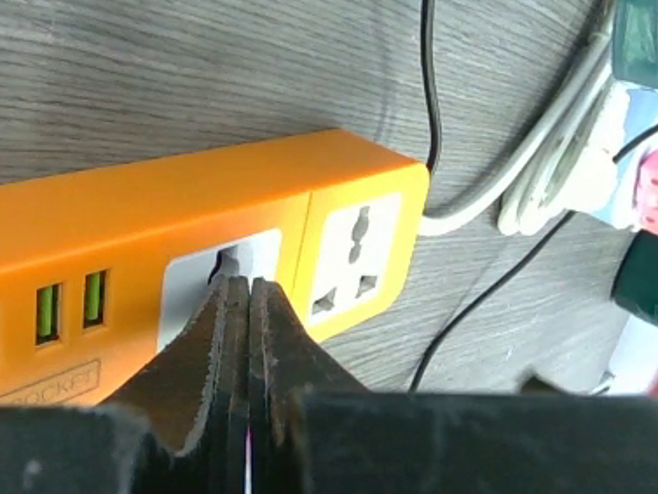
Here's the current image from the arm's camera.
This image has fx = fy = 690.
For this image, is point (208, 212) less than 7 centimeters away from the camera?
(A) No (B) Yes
(A) No
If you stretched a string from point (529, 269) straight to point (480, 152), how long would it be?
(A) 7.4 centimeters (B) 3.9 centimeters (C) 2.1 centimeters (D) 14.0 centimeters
(D) 14.0 centimeters
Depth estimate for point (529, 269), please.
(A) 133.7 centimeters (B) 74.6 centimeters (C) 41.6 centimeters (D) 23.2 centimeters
(C) 41.6 centimeters
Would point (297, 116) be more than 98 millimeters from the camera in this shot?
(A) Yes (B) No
(A) Yes
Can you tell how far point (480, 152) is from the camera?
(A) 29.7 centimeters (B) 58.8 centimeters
(A) 29.7 centimeters
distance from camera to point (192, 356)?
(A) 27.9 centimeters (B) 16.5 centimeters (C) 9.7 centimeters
(C) 9.7 centimeters
